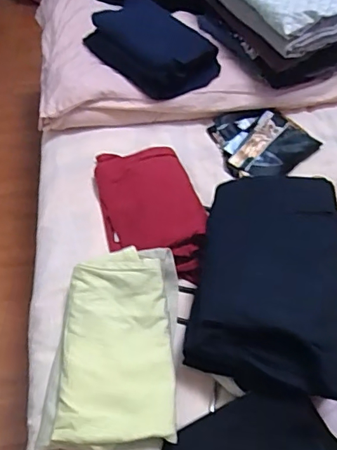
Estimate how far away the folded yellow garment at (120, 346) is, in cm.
64.5
